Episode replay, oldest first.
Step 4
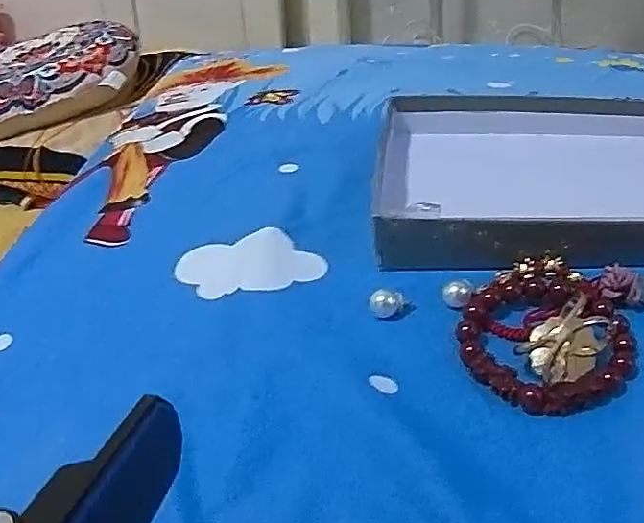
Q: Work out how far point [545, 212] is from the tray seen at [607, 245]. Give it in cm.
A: 6.1 centimetres
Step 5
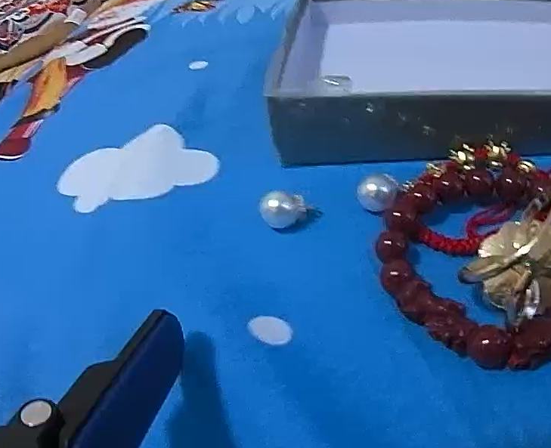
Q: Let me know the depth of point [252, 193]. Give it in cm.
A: 18.6 centimetres
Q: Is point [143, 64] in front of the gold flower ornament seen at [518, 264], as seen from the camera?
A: No
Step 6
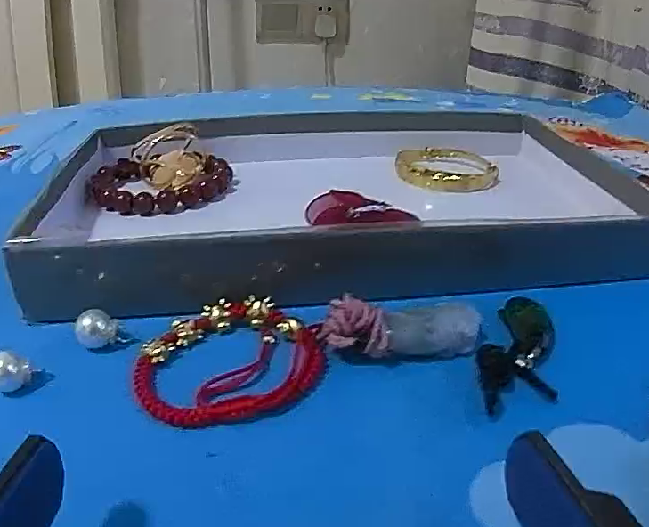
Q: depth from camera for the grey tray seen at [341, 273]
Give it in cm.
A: 19.7 centimetres
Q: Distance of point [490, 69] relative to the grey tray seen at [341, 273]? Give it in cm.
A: 69.2 centimetres
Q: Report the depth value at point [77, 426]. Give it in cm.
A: 14.5 centimetres
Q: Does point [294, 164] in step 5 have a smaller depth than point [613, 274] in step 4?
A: Yes
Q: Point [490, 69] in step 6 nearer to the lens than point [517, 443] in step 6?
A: No
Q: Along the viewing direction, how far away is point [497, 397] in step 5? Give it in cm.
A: 10.7 centimetres
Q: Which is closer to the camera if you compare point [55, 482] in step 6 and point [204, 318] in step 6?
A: Point [55, 482] in step 6
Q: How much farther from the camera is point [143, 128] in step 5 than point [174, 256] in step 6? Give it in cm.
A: 5.8 centimetres
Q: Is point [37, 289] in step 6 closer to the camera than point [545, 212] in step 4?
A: Yes
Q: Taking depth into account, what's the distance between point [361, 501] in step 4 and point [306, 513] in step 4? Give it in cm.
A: 2.0 centimetres
